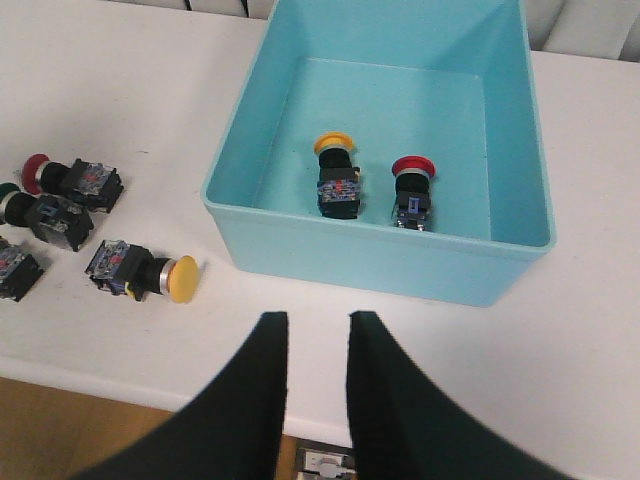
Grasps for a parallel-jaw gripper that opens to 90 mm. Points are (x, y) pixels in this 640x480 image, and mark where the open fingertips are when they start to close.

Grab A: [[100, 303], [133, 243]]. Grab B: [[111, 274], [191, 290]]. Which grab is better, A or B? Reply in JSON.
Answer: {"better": "A", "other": "finger_hits_object"}

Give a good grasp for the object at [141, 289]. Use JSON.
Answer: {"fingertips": [[131, 313], [160, 251]]}

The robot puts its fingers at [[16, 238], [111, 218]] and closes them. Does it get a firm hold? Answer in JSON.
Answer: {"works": true}

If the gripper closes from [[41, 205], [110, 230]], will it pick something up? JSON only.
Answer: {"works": true}

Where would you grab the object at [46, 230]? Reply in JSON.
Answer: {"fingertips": [[38, 258], [90, 201]]}

